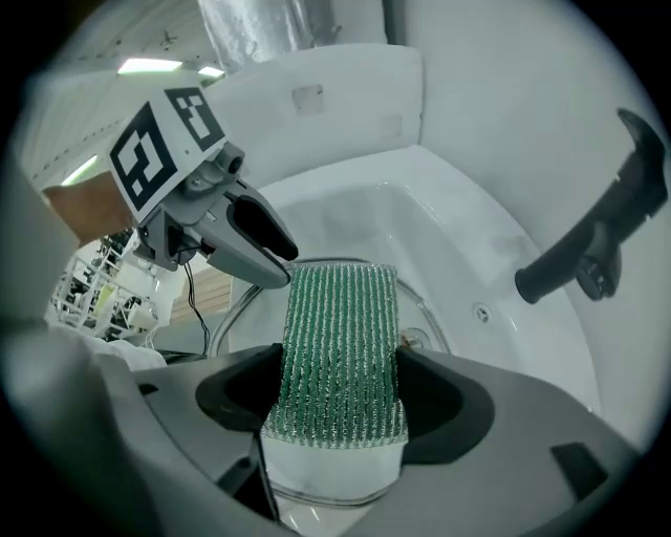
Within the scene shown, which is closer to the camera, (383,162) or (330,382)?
(330,382)

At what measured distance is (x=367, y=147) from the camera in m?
0.31

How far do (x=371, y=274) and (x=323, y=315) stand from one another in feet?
0.14

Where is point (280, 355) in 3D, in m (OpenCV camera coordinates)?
(-0.032, 0.048, 0.079)

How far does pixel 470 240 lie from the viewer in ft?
0.54

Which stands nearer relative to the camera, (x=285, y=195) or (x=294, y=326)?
(x=294, y=326)

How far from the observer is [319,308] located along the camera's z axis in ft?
0.31

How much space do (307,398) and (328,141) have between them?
40.4 cm

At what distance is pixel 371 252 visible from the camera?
0.30m

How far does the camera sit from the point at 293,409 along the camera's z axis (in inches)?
2.47

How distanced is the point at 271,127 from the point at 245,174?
116 millimetres

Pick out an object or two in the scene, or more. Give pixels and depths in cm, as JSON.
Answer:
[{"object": "lid", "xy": [426, 309], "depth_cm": 24.0}, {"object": "green scouring sponge", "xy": [341, 345], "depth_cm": 8.3}]

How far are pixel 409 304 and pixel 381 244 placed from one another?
12.6 cm

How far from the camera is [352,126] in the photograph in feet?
0.89

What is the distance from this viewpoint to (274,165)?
29.8cm

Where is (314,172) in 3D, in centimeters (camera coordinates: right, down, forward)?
(-4.9, -19.6, 29.3)

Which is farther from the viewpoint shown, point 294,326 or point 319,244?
point 319,244

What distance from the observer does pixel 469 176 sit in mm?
231
